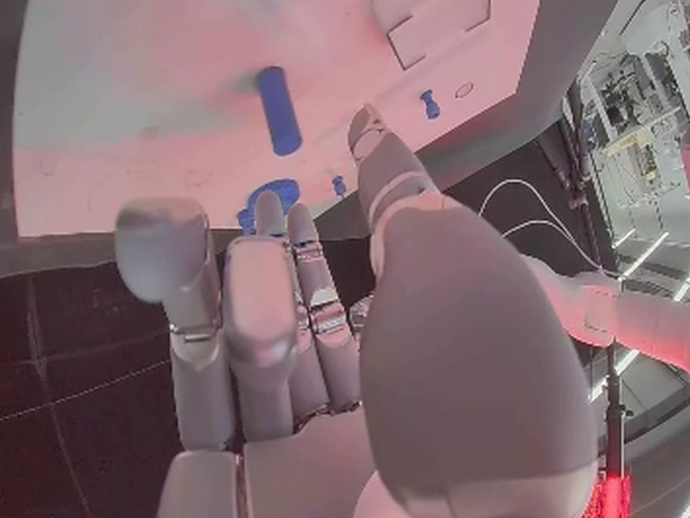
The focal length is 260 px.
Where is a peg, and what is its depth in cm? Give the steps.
Pixel: (278, 108)
Edge pixels: (267, 67), (289, 154)
Apparent size = sqrt((289 - 267)^2 + (154 - 67)^2) = 90 px
Physical size: about 4.6 cm
Distance = focal length * physical size / apparent size = 260 * 4.6 / 90 = 13.3 cm
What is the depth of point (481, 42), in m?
0.192
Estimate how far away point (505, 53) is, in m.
0.220
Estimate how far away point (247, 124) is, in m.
0.166
